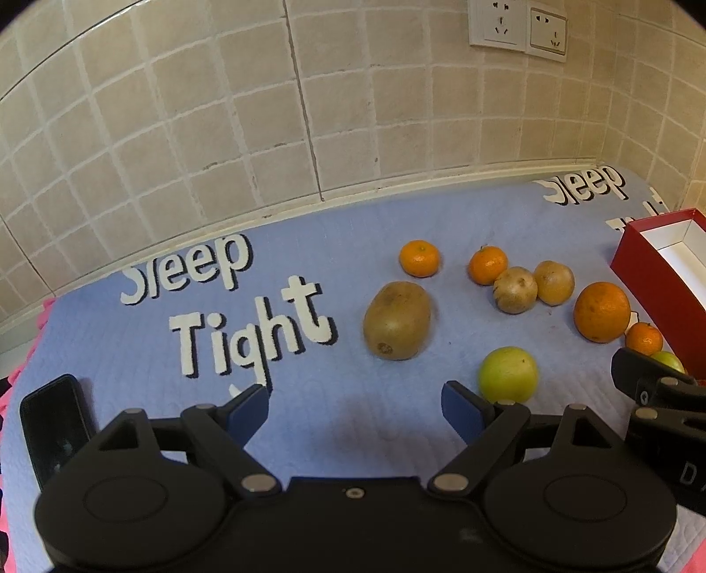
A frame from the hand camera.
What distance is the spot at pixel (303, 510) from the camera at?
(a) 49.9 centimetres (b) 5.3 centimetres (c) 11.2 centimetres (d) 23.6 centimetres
b
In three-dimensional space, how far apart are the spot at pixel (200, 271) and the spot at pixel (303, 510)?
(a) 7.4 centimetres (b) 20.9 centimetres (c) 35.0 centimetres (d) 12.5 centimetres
c
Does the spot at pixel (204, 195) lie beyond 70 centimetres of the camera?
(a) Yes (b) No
b
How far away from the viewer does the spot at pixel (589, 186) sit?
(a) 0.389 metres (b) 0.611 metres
a
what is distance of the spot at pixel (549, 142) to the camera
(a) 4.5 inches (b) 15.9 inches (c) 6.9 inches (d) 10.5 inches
b
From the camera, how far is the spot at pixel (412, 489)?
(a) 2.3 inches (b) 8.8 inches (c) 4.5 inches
a
